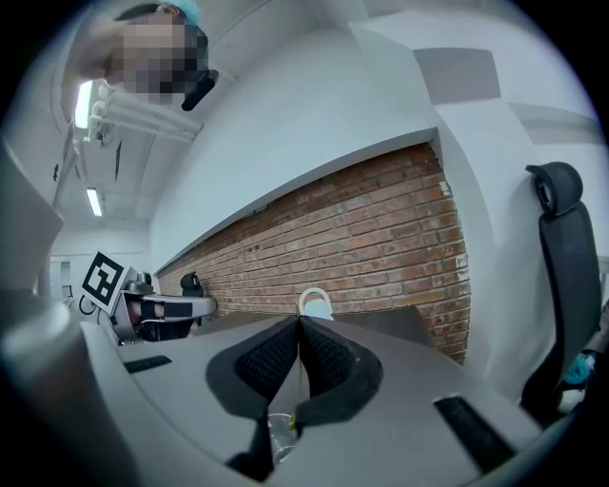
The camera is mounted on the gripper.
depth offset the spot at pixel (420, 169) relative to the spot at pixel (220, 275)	-0.677 m
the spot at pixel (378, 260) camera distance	0.568 m
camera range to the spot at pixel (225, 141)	0.905 m
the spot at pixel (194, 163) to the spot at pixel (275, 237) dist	1.348 m
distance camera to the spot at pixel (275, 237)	0.830 m
